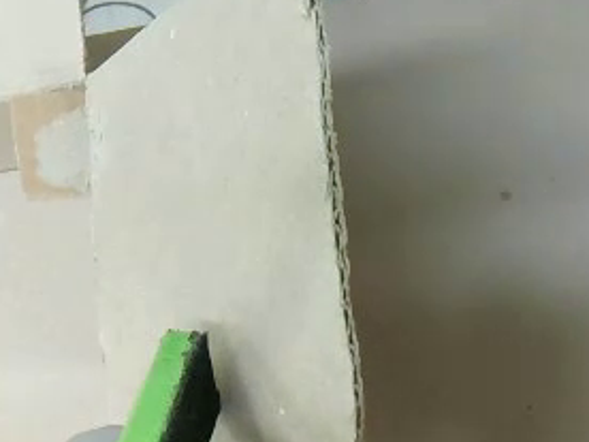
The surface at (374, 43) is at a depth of 0.318 meters.
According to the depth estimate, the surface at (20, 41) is 0.244 meters from the camera.
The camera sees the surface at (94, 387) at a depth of 0.336 meters.
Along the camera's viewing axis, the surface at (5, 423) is 0.347 meters out.
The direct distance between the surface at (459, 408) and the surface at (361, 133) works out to 0.119 meters.
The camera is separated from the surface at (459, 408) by 0.298 meters.
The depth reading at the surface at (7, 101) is 0.250 meters.
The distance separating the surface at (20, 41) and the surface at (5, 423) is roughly 0.193 meters.
